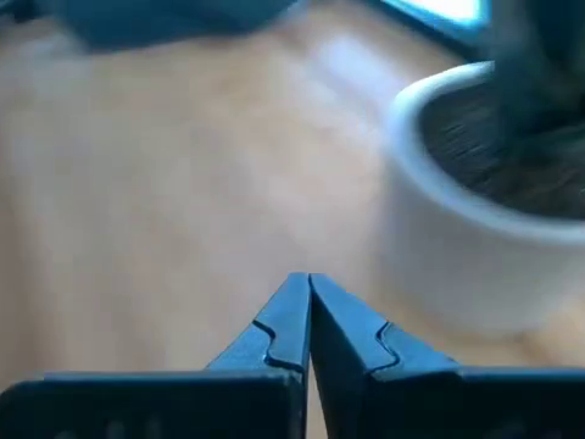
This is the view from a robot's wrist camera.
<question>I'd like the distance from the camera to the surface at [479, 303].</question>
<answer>approx. 159 millimeters</answer>
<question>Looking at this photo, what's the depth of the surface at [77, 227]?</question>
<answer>approx. 235 millimeters</answer>
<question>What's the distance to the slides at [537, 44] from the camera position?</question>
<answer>can't see any slides</answer>
